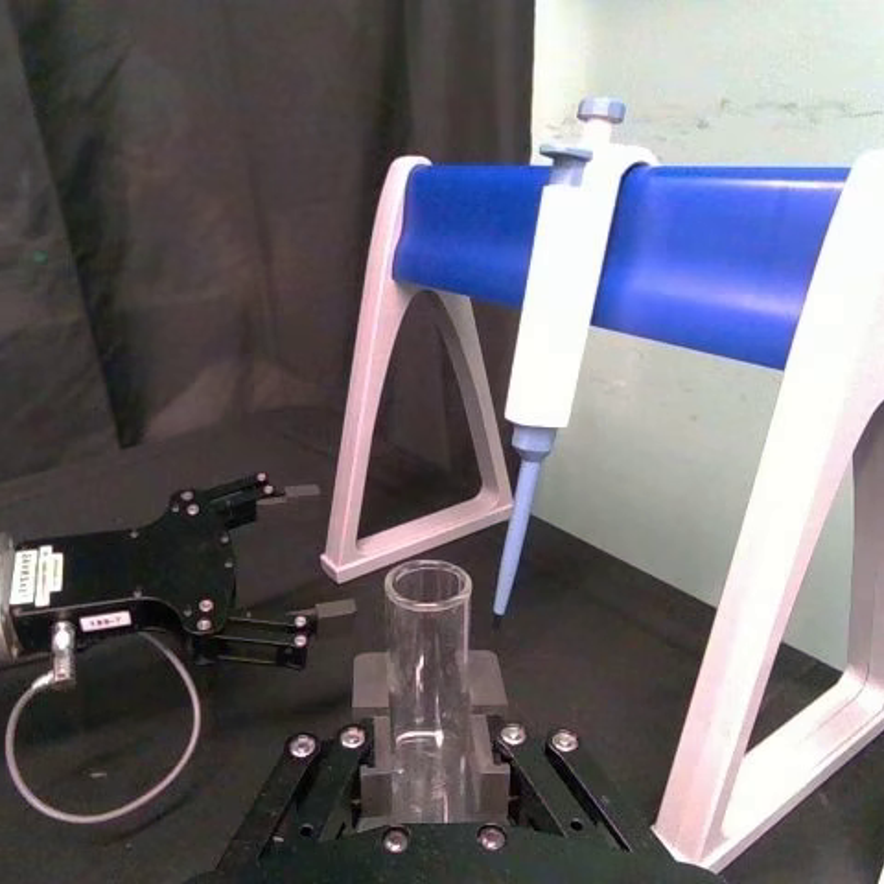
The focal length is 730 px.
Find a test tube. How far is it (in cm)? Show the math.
Position in the image: (431, 800)
Endpoints: (390, 691), (469, 691)
Size in the image = 469 - 390 = 79 px
True size ≈ 1.6 cm
Distance from the camera = focal length · true size / size in the image = 730 · 1.6 / 79 = 14.8 cm
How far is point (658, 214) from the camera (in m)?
0.29
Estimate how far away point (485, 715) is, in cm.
14.5
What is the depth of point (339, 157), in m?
0.74
